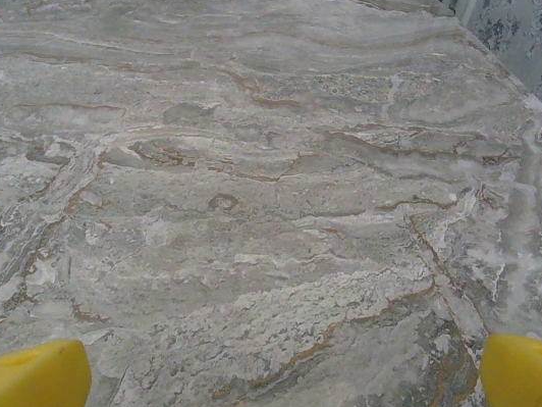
### Which of these two is further from the camera: the surface at (181, 39), the surface at (515, 36)? Answer in a sentence.
The surface at (515, 36) lies farther out.

### Estimate how far the surface at (291, 267) lies from the surface at (479, 112) in the physical scene. I need it in centimeters. Tell me briefly.
18.2 cm

### What's the distance to the surface at (291, 267) from the camera position, in centimeters? Answer in a sentence.
The camera is 18.3 cm from the surface at (291, 267).

### How far off is the surface at (540, 283) from whoever took this picture, in centimeters? Tell me briefly.
Approximately 18.2 cm.

